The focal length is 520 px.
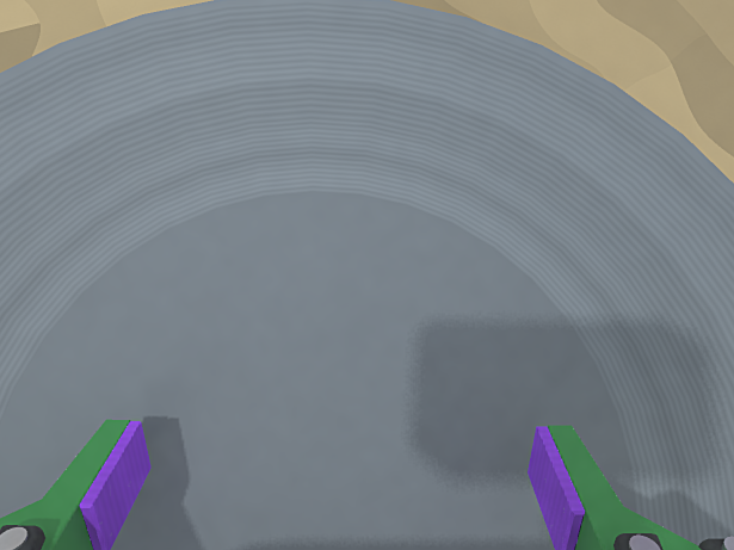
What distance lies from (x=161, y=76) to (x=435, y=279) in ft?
0.303

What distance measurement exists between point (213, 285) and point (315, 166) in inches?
1.70

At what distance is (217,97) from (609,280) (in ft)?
0.383

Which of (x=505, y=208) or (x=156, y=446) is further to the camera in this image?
(x=505, y=208)

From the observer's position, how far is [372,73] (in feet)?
0.485

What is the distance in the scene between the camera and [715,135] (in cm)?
16.5

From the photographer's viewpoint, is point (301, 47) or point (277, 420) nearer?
point (277, 420)

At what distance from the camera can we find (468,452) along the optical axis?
0.127 m

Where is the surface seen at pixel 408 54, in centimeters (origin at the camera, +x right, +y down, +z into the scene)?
(1.2, -6.3, 14.8)

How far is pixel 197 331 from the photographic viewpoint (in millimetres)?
132

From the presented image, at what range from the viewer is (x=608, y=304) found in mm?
138

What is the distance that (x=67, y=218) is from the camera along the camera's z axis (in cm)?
13.4

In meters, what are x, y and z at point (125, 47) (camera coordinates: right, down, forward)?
(-0.065, -0.062, 0.141)

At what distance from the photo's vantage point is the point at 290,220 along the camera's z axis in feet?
0.467

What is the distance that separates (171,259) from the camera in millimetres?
137

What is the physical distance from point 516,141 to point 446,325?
2.17 inches
